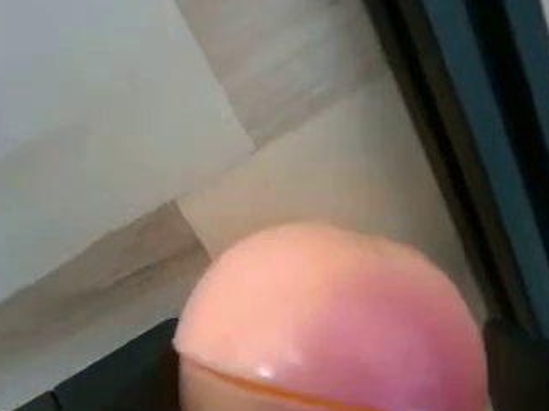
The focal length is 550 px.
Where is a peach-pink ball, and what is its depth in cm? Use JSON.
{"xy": [330, 340], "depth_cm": 8.0}
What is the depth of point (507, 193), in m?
0.101
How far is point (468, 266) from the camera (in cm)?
12.4
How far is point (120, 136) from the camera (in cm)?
9.5
